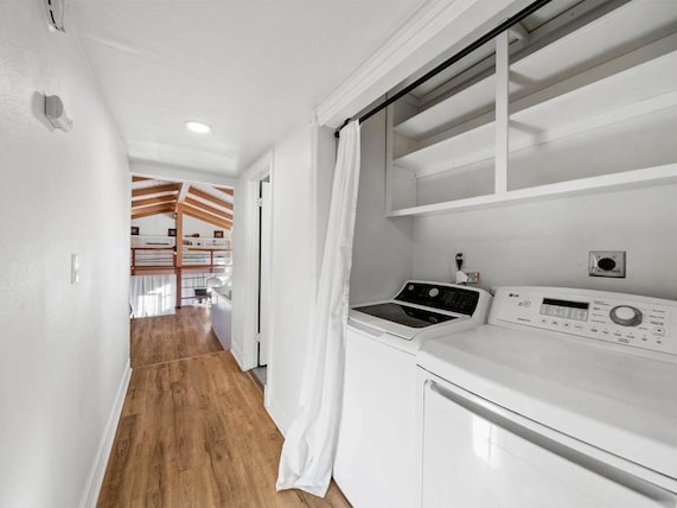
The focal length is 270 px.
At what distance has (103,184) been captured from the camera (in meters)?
1.73

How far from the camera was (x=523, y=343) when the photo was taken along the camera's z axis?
98cm

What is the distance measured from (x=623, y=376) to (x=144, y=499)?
2.14 m

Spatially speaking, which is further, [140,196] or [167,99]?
[140,196]

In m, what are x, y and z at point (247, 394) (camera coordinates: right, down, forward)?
(-0.81, 1.26, 2.49)

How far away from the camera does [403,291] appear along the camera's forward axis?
5.66 ft

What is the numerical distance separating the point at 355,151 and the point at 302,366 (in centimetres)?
134

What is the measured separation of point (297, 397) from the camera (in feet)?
6.00

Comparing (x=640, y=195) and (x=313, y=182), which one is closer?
(x=640, y=195)

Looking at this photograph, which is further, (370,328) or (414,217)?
(414,217)

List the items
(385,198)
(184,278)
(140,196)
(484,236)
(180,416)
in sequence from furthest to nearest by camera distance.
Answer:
(184,278) > (140,196) > (180,416) > (385,198) > (484,236)

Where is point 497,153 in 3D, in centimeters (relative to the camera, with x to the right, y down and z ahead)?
(63, -39, 104)

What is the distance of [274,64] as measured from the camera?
4.21 ft

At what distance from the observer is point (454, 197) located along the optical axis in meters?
1.60

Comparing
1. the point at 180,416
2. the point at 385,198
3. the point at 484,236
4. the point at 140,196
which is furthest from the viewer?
the point at 140,196

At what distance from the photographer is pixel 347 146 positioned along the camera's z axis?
58.1 inches

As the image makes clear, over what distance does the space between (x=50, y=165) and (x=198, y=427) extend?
1.89 meters

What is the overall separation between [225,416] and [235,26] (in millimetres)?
2447

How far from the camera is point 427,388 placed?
935 mm

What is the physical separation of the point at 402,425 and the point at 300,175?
1499 mm

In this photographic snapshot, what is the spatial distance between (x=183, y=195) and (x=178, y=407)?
5526mm

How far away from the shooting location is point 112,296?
206cm

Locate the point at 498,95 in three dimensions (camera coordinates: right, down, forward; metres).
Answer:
(0.63, -0.62, 1.04)
